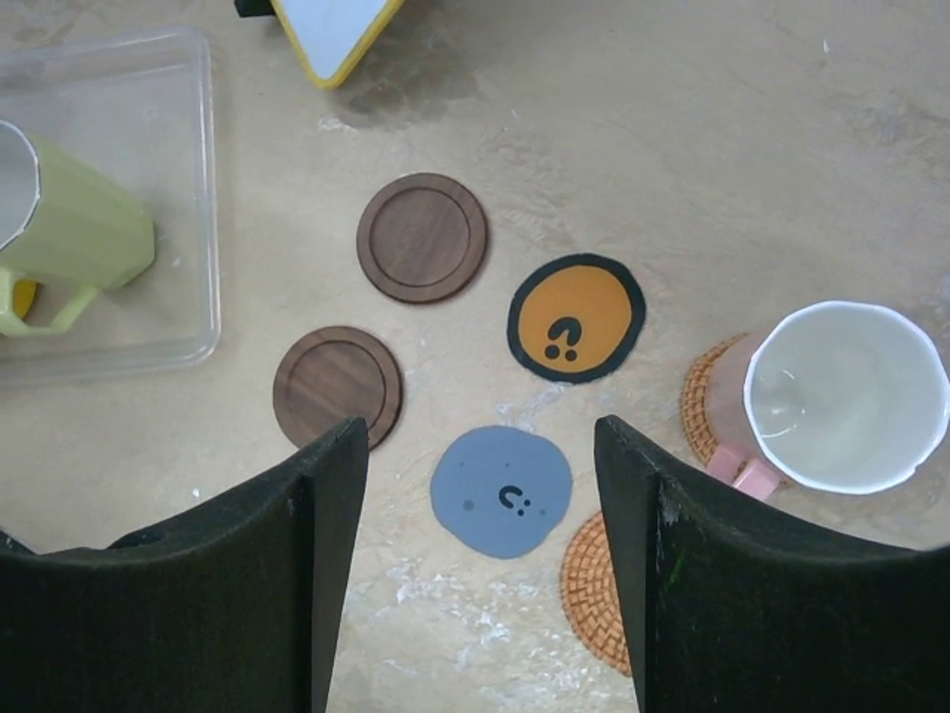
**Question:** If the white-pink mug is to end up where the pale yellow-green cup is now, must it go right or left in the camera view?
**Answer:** left

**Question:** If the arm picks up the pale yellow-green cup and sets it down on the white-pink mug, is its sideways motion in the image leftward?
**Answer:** no

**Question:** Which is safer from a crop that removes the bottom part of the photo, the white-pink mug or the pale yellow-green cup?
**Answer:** the pale yellow-green cup

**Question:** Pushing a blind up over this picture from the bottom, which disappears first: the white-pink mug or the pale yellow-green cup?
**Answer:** the white-pink mug

